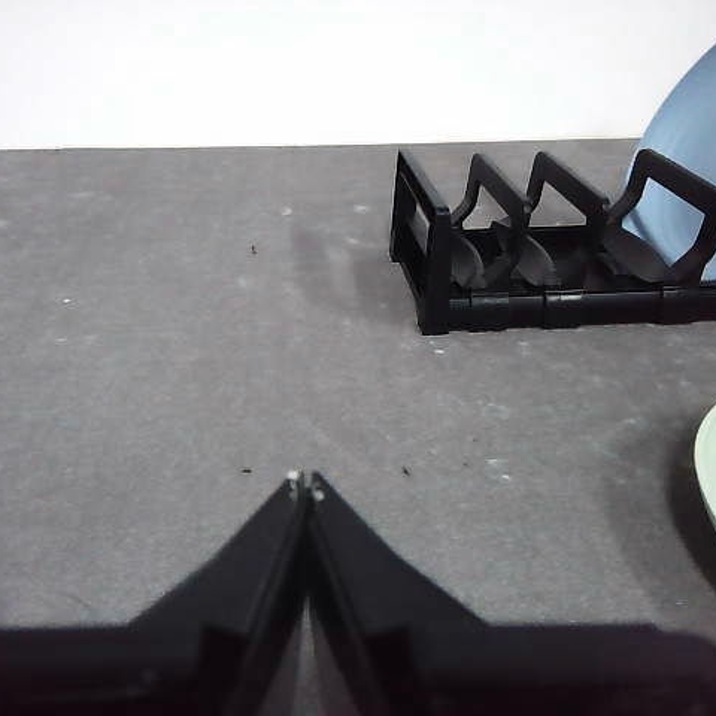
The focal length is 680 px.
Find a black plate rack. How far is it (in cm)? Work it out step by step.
Position in the image: (507, 275)
Edge pixels: (579, 178), (580, 324)
Span in the image = √((580 − 579)² + (324 − 178)²) = 146 px
Real span ≈ 9.1 cm
Depth = focal length × real span ÷ span in the image = 680 × 9.1 ÷ 146 = 42.4 cm
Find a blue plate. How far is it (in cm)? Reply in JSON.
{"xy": [713, 123], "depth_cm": 46.9}
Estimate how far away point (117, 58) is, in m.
0.70
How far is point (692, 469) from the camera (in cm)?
30.8
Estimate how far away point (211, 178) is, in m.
0.65
